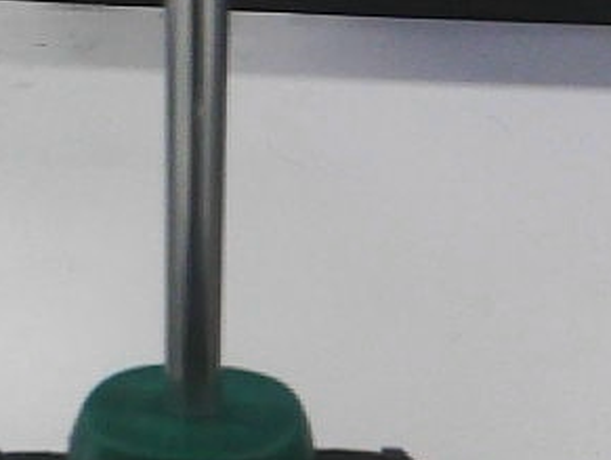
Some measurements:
Operator: Would point [198, 391] be farther from the viewpoint than point [28, 362]?
A) No
B) Yes
Robot: A
Operator: what depth is point [490, 36] at
A) 44.9 inches
B) 72.3 inches
C) 27.9 inches
D) 116.4 inches
Robot: C
Operator: What's the distance from my viewpoint to the green-collared handle near [190, 437]?
A) 5.5 inches
B) 3.6 inches
C) 8.5 inches
Robot: B
Operator: Which is the closer of the two, point [460, 59] or point [408, 314]?
A) point [460, 59]
B) point [408, 314]
Robot: B
Operator: What's the distance to point [580, 173] from the camera position?
A) 14.3 inches
B) 24.8 inches
Robot: B
